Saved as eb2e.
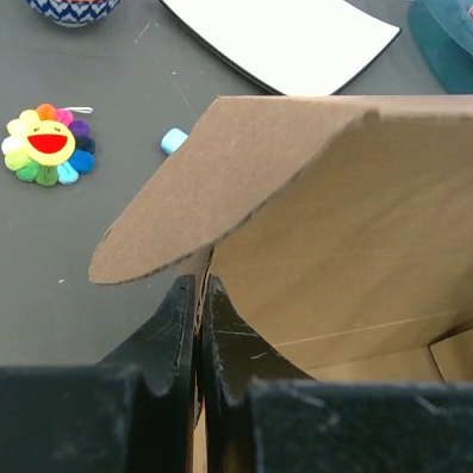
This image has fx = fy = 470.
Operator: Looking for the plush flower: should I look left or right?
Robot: left
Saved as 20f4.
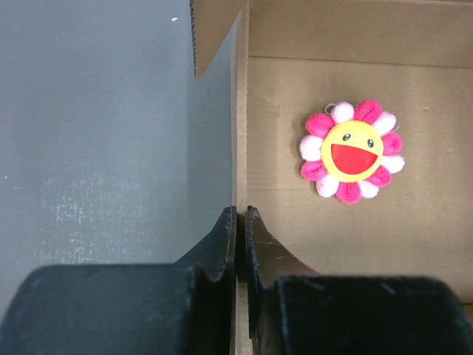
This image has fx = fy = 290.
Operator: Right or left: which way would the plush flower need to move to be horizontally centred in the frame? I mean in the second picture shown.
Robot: left
